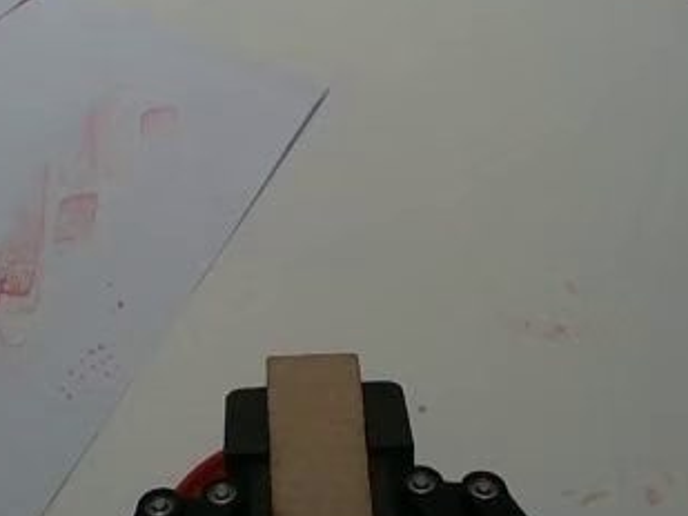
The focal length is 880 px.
Looking at this photo, what's the depth of the stamp at (319, 472)?
1. 15.0 cm
2. 7.6 cm
Answer:
1.
Give me the range from the camera to the surface at (119, 477).
1. 14.0 cm
2. 25.1 cm
Answer:
2.
Is the camera more than 60 cm away from the surface at (134, 465)?
1. Yes
2. No
Answer:
2.
How far is the stamp at (319, 472) located from the surface at (70, 474)?
1. 18.8 cm
2. 27.7 cm
3. 40.7 cm
4. 12.8 cm
Answer:
4.
How far is it from the surface at (76, 207) over to the surface at (123, 210)?
Answer:
1.6 cm
From the camera, how far is the surface at (76, 207)?
1. 62.5 cm
2. 136.0 cm
3. 28.8 cm
Answer:
3.
